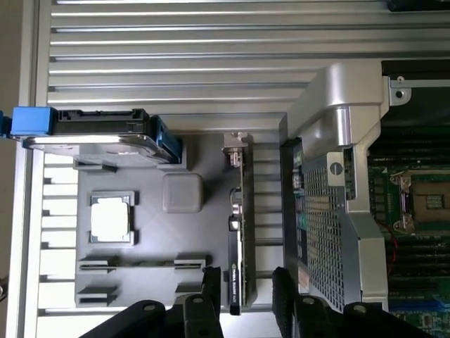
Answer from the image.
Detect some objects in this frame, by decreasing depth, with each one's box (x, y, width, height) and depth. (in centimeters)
- gray plastic tray: [75, 133, 164, 173], 33.7 cm
- green motherboard: [369, 131, 81, 207], 32.3 cm
- hard drive: [11, 107, 171, 61], 20.2 cm

